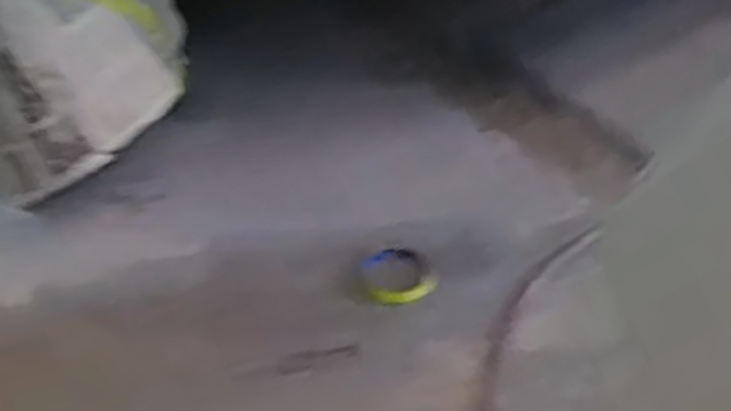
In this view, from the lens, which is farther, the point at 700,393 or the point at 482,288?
the point at 482,288

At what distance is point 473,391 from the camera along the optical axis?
3.320ft

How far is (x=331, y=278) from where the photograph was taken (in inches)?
45.59

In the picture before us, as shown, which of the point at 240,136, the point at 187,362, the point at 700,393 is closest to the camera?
the point at 700,393

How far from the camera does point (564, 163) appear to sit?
52.12 inches

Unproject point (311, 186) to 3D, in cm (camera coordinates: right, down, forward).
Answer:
(-7.2, -2.5, 128.7)

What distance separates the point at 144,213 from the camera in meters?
1.293

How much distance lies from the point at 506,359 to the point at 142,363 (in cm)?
40.2

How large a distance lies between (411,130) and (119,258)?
17.23 inches

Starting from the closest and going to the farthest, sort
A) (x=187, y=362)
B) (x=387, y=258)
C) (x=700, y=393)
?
1. (x=700, y=393)
2. (x=187, y=362)
3. (x=387, y=258)

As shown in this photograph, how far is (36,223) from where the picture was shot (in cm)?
129.7

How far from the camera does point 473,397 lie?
1.003 meters

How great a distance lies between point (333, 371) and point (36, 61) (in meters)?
0.461

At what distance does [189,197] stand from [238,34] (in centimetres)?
23.4

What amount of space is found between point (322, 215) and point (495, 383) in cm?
35.6

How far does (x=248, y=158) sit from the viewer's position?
4.318ft

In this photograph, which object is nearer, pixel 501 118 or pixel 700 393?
pixel 700 393

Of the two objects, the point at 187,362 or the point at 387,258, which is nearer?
the point at 187,362

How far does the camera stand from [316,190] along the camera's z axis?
128.4 centimetres

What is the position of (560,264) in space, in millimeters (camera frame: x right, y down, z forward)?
(237, 72, 1150)

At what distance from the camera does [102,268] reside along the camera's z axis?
4.034ft

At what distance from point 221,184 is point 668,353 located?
24.70 inches

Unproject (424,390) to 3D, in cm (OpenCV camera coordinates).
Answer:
(6.3, 19.9, 101.6)
